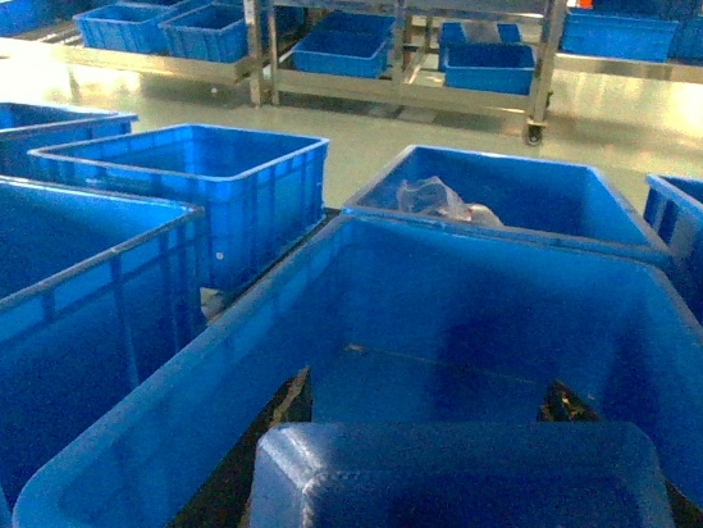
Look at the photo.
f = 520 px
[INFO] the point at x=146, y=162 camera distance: 38 inches
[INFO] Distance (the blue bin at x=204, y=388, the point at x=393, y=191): 21 inches
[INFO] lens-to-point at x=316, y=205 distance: 40 inches
